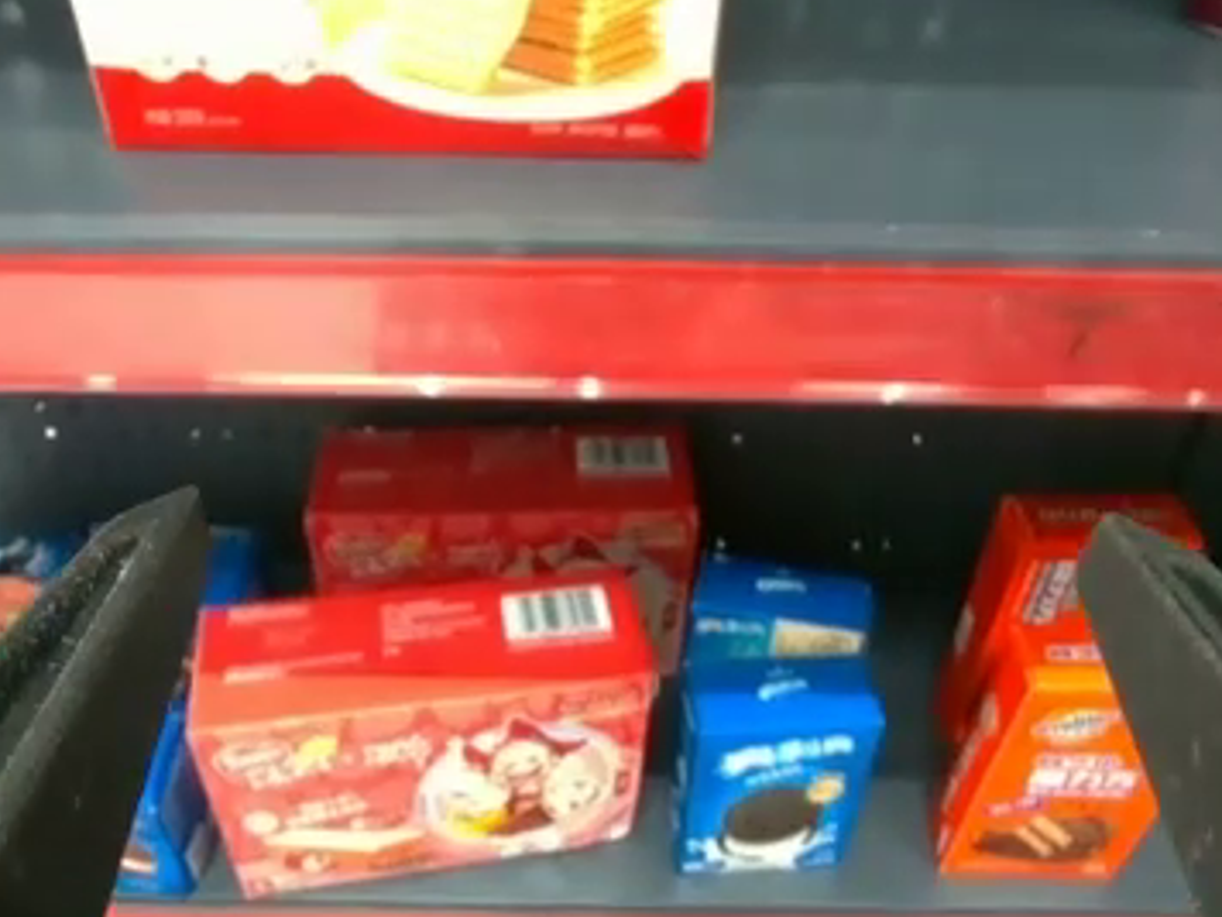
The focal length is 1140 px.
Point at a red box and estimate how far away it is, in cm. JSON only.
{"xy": [427, 736], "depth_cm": 56.1}
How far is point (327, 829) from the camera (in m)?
0.604
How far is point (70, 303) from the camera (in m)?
0.341
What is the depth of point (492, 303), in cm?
33.3
